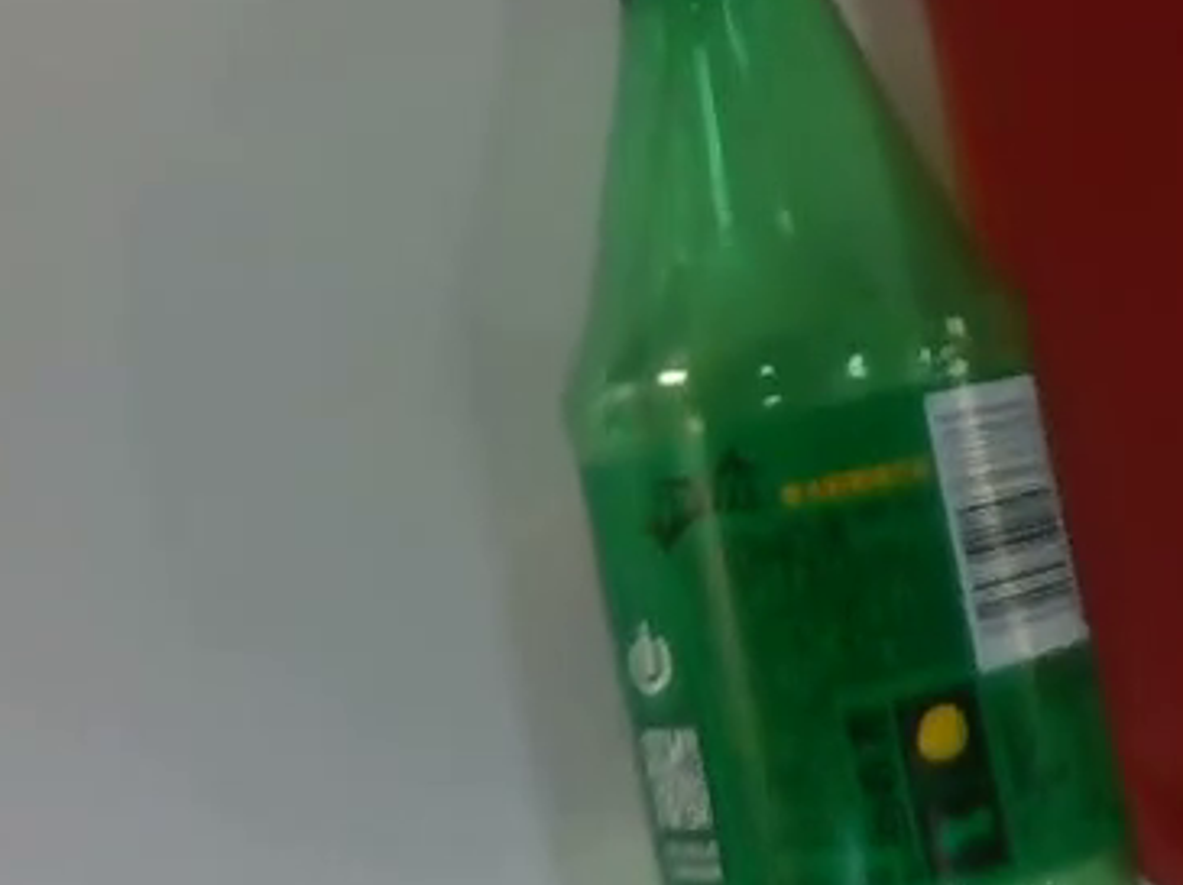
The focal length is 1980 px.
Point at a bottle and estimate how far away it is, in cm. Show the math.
Position in the image: (798, 400)
Edges: (605, 586), (1056, 496)
Size in pixels = √((1056 − 605)² + (586 − 496)²) = 460 px
Physical size ≈ 5.8 cm
Distance = focal length × physical size ÷ size in pixels = 1980 × 5.8 ÷ 460 = 25.0 cm
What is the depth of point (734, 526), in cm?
24.3
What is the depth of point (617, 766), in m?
0.29
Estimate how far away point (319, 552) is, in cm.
28.7
